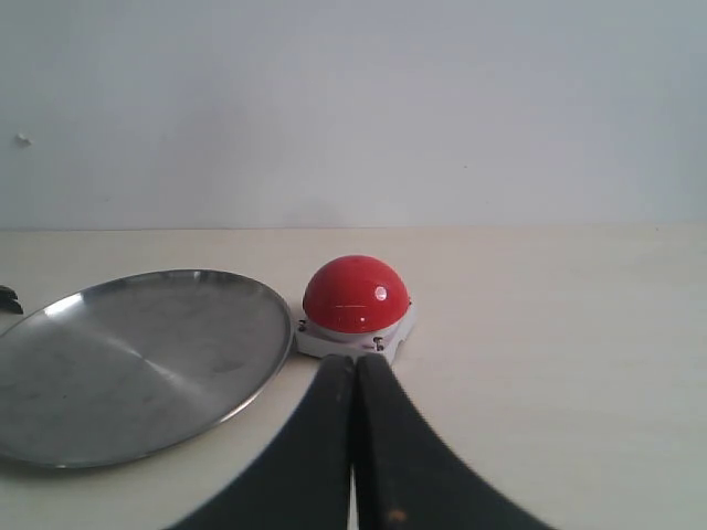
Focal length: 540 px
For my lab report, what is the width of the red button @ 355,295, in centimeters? 8.9 centimeters
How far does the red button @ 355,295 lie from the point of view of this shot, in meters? 0.450 meters
